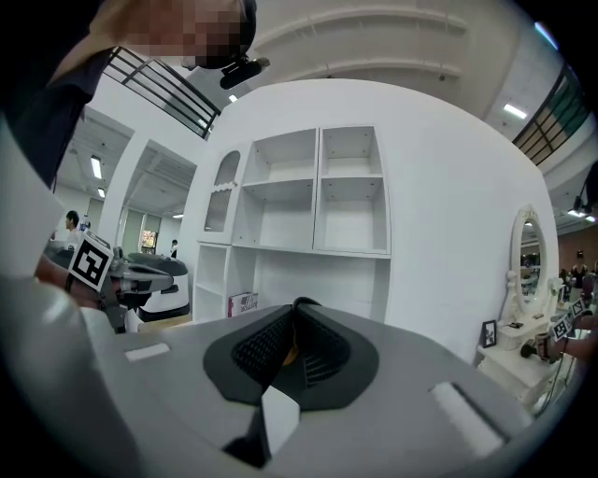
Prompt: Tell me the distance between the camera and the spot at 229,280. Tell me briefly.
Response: Looks like 25.2 in.

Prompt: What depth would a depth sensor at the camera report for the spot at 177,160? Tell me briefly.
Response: Estimated at 57.4 in.

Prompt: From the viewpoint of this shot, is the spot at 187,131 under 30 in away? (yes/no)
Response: no

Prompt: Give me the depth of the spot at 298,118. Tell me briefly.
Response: The depth is 39.2 in.

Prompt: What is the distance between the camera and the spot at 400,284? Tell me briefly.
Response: Estimated at 22.6 in.

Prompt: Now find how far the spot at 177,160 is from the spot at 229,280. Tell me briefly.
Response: About 80.0 in apart.

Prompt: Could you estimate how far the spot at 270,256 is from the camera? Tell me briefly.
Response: Estimated at 35.7 in.

